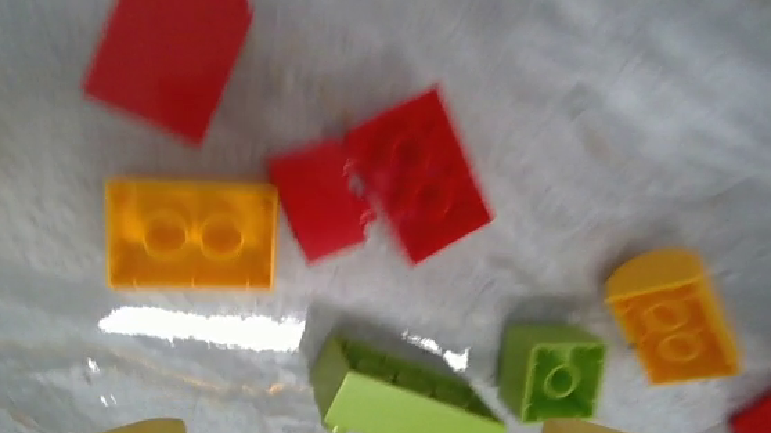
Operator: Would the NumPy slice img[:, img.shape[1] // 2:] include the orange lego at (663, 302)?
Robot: yes
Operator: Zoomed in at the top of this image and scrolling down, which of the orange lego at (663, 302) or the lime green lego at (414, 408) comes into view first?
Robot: the orange lego
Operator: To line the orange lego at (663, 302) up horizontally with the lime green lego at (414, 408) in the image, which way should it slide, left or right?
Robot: left
